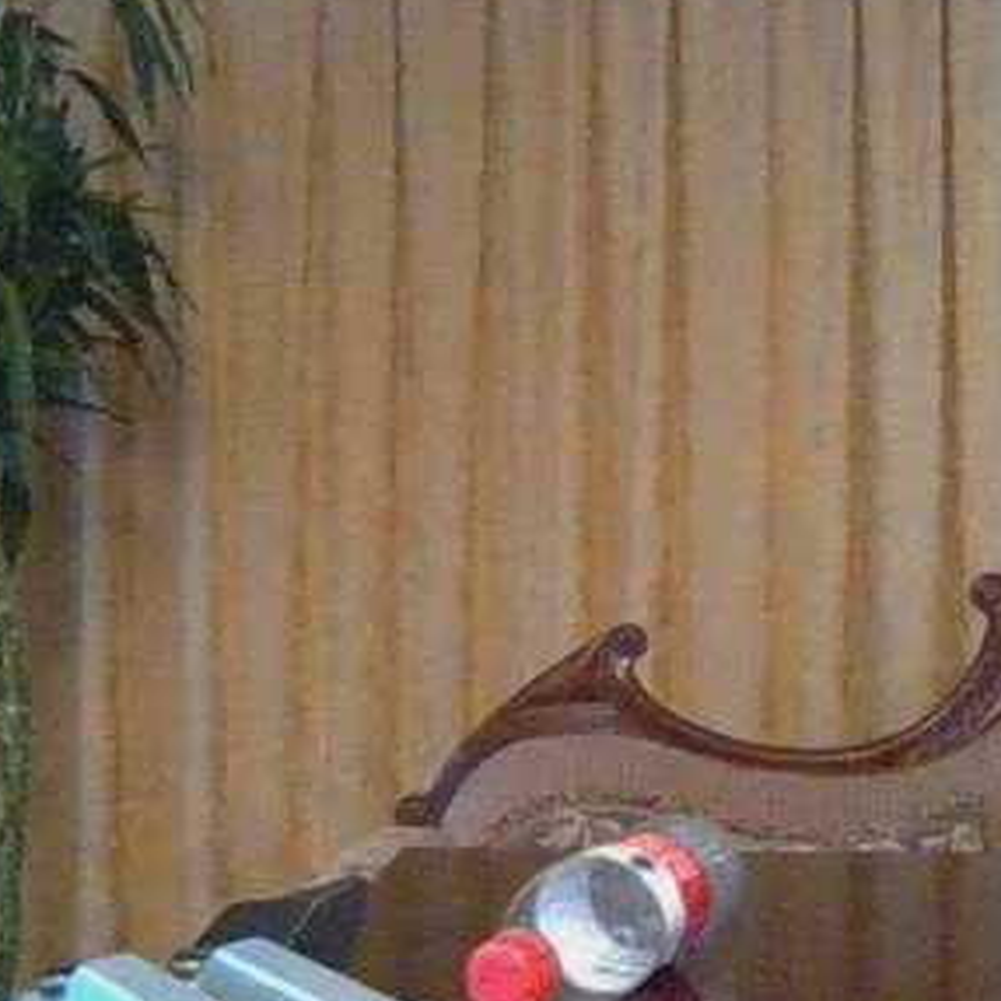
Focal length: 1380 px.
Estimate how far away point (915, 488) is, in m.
2.54
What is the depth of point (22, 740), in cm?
209.6
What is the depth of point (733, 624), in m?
2.59
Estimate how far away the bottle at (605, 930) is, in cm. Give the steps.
Physical size ≈ 6.4 cm
Endpoints: (561, 862), (640, 982)
Size in the image = √((640 − 561)² + (982 − 862)²) = 144 px
Depth = focal length × physical size / size in the image = 1380 × 6.4 / 144 = 61.3 cm
